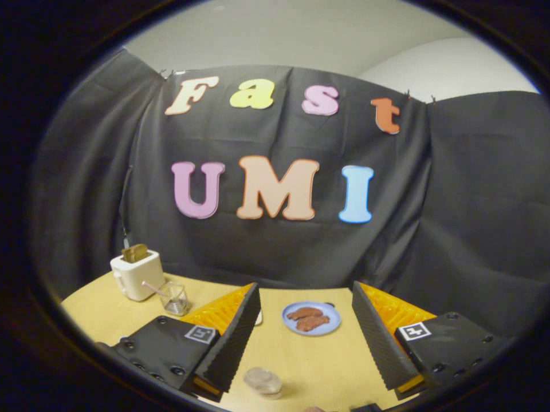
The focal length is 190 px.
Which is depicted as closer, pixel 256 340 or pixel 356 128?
pixel 256 340

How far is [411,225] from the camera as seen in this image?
0.83m

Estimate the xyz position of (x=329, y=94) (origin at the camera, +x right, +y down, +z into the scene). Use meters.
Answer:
(0.263, -0.713, 0.828)

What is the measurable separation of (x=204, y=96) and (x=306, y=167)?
2.591 ft

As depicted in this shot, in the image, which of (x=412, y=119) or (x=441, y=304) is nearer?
(x=441, y=304)

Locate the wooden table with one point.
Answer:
(311,360)

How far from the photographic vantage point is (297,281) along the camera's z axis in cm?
84.7

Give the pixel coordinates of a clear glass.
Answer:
(174, 298)

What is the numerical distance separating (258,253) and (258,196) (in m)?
0.30

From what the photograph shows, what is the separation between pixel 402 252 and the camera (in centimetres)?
80.0

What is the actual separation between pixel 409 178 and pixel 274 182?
705 mm

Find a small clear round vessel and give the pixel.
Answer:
[262, 382]

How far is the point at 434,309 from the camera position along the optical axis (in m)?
0.56

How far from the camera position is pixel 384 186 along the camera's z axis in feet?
2.74

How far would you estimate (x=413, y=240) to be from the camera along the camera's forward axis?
834 mm

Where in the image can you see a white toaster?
(136, 274)

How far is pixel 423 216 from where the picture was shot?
32.07 inches

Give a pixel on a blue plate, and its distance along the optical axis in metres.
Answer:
(311, 317), 0.497 metres

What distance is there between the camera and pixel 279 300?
2.029 ft

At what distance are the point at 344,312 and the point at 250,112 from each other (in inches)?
43.15

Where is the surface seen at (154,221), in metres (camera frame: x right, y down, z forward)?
(-0.684, 0.086, 0.900)
